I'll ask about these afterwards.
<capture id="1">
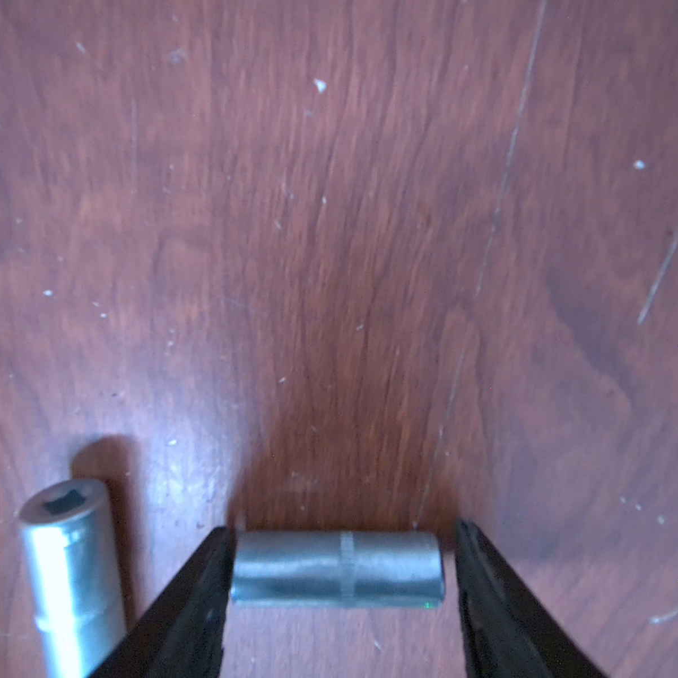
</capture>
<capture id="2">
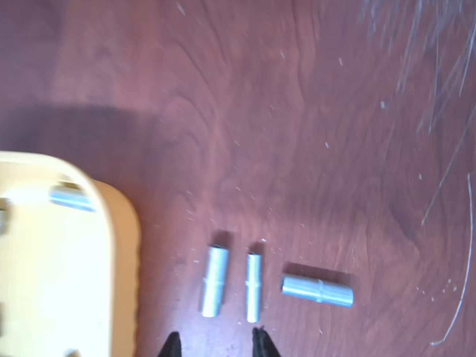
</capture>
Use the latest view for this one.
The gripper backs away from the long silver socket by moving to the left.
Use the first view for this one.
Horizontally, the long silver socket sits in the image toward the left.
